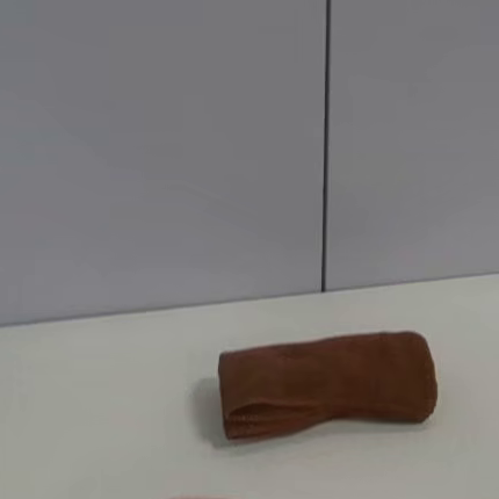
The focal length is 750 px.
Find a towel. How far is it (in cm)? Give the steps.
Pixel: (328, 382)
Edges: (219, 396), (435, 373)
Apparent span = sqrt((435 - 219)**2 + (396 - 373)**2) = 217 px
Actual span ~ 15.5 cm
Depth = focal length * actual span / apparent span = 750 * 15.5 / 217 = 53.6 cm
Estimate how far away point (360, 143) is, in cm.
63.3
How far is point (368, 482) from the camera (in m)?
0.510
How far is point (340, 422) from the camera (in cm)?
56.3
